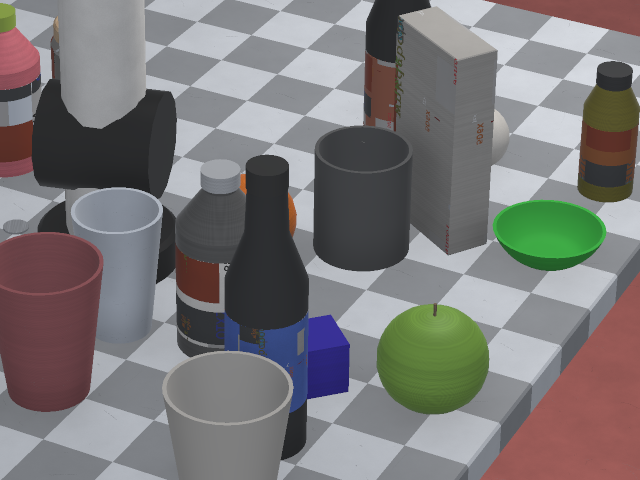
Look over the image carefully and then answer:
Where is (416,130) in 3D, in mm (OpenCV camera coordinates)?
(79, -90, 2102)

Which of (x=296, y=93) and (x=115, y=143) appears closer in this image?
(x=115, y=143)

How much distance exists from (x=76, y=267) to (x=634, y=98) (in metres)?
0.525

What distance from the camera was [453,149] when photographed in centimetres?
205.7

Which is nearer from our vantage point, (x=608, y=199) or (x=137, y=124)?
(x=137, y=124)

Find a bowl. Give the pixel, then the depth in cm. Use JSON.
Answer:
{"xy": [549, 233], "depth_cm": 213.1}

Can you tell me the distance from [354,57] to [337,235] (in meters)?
0.377

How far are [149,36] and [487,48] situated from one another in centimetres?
50.7

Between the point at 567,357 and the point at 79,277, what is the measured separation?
1.291 feet

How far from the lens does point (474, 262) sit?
2102 mm

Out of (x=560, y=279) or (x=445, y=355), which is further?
(x=560, y=279)

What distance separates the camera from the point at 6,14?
215.8 cm

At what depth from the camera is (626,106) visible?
7.047 ft

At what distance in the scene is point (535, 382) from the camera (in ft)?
6.427

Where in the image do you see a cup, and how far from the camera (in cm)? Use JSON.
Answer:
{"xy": [48, 318], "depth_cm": 185.6}

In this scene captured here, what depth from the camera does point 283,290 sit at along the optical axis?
1791 mm

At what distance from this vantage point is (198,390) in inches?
71.28

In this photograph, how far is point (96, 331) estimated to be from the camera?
78.43 inches

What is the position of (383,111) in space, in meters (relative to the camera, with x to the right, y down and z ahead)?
(0.054, -0.109, 2.180)
